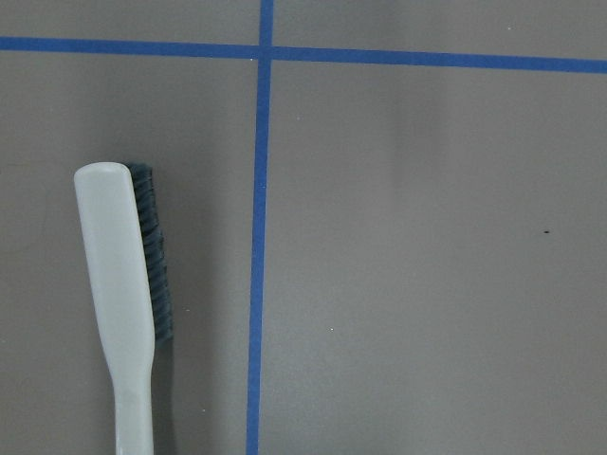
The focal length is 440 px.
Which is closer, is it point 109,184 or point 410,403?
point 109,184

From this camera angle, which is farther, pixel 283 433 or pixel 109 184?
pixel 283 433

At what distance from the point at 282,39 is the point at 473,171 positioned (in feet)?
0.599

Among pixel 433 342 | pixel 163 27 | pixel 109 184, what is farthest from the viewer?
pixel 433 342

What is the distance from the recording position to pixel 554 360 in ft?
1.201

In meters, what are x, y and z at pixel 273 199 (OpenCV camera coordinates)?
(-0.025, -0.021, 0.350)

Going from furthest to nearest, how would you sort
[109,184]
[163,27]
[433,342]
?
1. [433,342]
2. [163,27]
3. [109,184]

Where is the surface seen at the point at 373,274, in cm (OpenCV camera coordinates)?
(5.6, 3.9, 35.7)

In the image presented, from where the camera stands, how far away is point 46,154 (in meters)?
0.344

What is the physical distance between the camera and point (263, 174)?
0.348 metres

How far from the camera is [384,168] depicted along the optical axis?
34.9cm

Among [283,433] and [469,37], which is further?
[283,433]

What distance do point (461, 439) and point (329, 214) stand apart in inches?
8.74

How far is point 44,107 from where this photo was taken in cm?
34.0

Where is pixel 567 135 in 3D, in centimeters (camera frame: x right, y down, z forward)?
(20.9, -7.3, 34.9)

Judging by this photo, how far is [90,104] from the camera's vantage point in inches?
13.41

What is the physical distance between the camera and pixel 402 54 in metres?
0.341

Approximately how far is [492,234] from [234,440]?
0.897ft

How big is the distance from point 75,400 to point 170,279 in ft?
0.429

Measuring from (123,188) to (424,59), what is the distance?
0.799 ft

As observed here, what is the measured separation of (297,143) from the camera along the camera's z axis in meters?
0.346

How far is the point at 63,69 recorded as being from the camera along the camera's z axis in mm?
338

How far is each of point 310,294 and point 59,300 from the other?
204 millimetres
